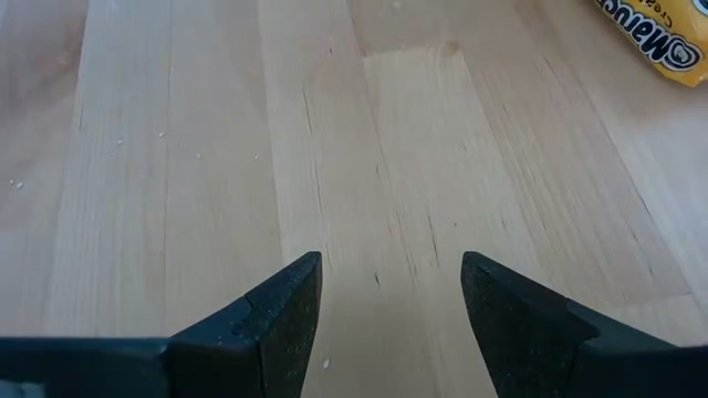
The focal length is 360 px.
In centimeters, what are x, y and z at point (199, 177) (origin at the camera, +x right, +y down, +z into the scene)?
(-6.7, -1.1, 15.2)

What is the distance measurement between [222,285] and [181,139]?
0.070 m

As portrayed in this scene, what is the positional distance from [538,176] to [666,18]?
0.267ft

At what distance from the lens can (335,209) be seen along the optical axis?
142 mm

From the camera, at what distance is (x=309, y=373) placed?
121 millimetres

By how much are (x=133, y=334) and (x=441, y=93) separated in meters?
0.157

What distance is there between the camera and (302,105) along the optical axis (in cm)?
16.2

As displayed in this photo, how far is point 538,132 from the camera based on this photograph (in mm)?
150

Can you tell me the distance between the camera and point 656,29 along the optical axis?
146 millimetres

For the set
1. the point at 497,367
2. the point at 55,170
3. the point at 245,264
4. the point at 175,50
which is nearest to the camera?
the point at 497,367

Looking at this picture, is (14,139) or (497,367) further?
(14,139)

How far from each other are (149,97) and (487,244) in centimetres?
16.5

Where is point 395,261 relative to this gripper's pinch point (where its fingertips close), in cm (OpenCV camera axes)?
(0.4, 0.3, 2.4)

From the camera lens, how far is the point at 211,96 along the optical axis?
0.167m

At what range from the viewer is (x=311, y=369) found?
12.2 centimetres

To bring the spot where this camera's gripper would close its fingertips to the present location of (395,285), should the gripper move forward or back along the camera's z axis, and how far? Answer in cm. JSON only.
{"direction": "forward", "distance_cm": 2.1}

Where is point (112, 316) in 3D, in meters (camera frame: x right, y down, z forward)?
(-0.091, 0.043, 0.132)

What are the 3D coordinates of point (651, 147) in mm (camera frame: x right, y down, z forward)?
(119, -22, 144)

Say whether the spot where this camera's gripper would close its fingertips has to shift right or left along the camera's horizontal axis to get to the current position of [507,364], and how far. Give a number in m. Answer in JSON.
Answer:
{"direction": "right", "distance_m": 0.023}

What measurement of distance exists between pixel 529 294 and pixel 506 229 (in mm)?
64

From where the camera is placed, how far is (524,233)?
13.4cm

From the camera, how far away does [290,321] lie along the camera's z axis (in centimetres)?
7.4

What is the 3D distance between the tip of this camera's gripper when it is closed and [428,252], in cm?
2.9

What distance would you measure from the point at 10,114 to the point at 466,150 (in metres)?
0.214

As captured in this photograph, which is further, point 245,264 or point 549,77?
point 549,77

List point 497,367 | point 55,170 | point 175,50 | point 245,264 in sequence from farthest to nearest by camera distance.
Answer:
point 175,50 → point 55,170 → point 245,264 → point 497,367

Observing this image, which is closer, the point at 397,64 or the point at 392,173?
the point at 392,173
